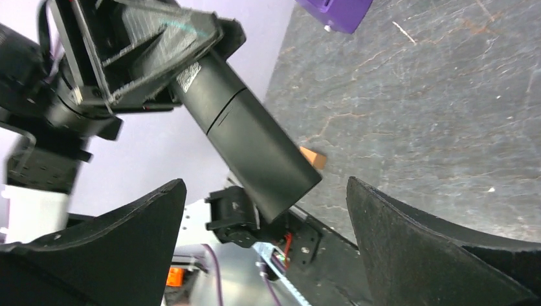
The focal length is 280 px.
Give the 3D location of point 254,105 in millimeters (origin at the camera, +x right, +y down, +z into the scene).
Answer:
(-8, -25, 145)

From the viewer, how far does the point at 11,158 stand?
251mm

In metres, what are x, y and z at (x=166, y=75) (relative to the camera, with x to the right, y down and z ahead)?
(-0.060, -0.045, 0.161)

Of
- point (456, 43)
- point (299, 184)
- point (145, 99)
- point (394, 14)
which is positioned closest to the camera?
point (299, 184)

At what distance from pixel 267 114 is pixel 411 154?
0.905ft

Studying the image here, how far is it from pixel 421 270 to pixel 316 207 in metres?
0.401

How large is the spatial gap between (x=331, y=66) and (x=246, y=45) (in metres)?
0.284

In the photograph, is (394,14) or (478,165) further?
(394,14)

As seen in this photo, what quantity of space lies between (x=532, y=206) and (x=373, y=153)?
182 mm

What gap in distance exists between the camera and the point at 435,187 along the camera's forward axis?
31.9cm

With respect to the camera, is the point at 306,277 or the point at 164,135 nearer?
the point at 306,277

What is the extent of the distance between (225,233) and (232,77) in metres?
0.327

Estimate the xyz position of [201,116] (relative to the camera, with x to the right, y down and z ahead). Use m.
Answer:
(-0.039, -0.021, 0.158)

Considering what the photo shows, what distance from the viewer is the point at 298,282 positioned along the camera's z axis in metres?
0.457

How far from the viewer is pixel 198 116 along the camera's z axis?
161 millimetres

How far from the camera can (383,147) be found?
15.39 inches

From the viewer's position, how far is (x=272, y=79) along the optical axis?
719 millimetres

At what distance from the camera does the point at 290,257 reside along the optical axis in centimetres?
48.3

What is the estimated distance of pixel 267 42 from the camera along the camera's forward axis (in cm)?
73.9

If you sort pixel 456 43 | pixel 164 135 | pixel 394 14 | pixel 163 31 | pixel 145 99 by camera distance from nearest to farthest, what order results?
pixel 163 31
pixel 145 99
pixel 456 43
pixel 394 14
pixel 164 135

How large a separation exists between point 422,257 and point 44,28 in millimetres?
267

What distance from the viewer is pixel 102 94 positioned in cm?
17.0
